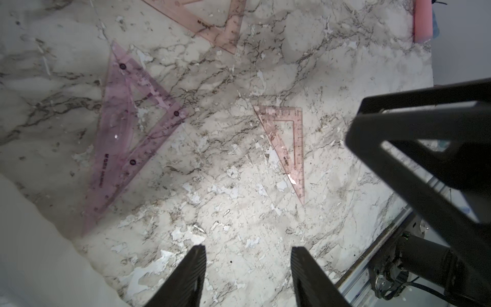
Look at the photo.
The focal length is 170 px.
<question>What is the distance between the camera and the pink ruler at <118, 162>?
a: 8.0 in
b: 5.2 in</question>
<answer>b</answer>
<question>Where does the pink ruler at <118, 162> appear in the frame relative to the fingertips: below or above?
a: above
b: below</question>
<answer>a</answer>
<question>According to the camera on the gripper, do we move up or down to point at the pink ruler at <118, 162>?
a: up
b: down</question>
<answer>a</answer>
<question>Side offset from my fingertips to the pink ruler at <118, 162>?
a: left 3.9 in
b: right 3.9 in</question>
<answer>a</answer>
